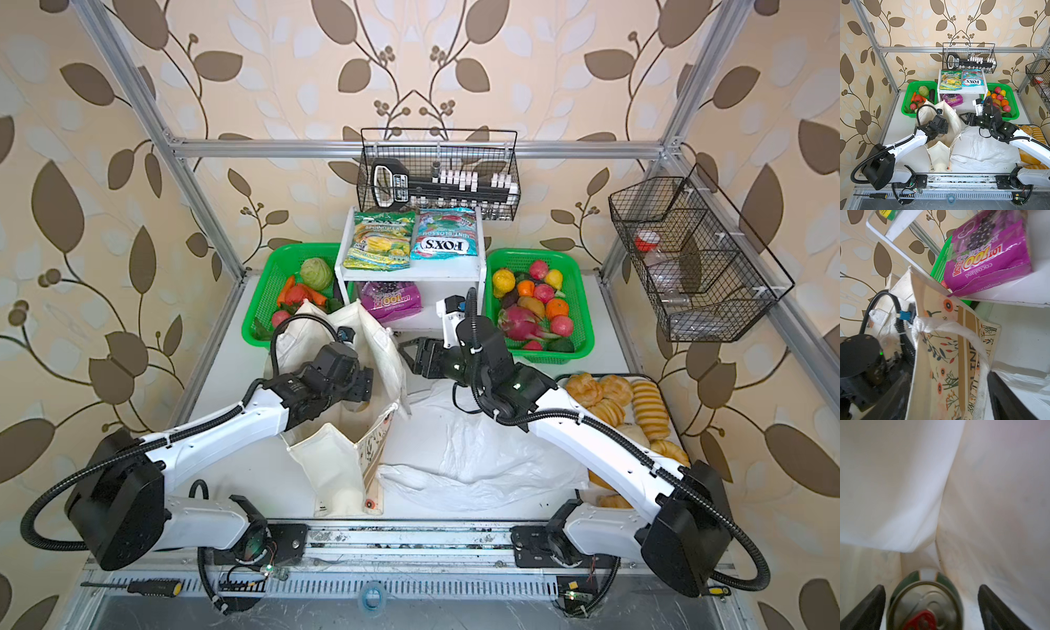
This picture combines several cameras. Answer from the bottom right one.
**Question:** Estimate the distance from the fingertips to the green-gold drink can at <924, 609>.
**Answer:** Roughly 1.1 centimetres.

